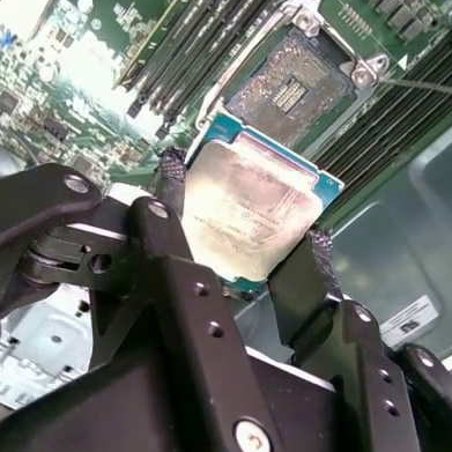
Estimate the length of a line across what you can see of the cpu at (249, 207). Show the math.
True span ≈ 4.3 cm
Opposite edges: (186, 165), (298, 241)
Span in pixels = sqrt((298 - 186)^2 + (241 - 165)^2) = 135 px
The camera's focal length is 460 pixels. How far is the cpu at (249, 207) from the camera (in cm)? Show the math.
Depth = focal length * true span / span in pixels = 460 * 4.3 / 135 = 14.7 cm
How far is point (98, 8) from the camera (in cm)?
25.1
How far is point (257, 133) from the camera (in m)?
0.14
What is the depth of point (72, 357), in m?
0.29
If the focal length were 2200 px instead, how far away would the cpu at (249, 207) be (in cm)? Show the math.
Depth = focal length * true span / span in pixels = 2200 * 4.3 / 135 = 70.1 cm
